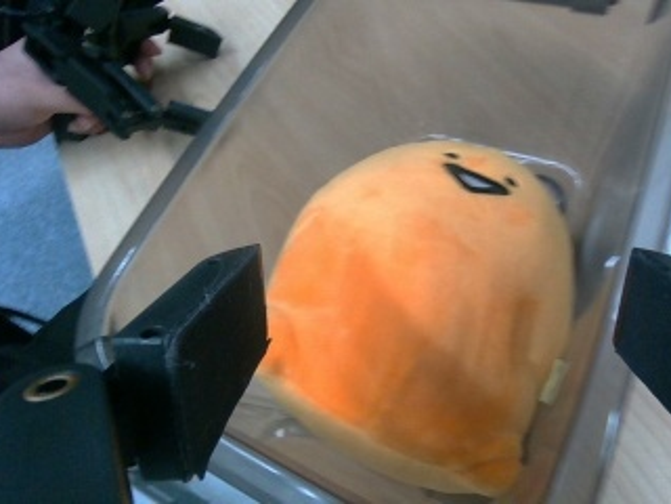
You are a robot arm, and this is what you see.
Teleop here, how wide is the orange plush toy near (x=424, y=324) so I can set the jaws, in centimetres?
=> 11.4 centimetres
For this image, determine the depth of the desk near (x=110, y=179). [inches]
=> 14.1 inches
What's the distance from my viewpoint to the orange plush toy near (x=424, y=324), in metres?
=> 0.146 metres
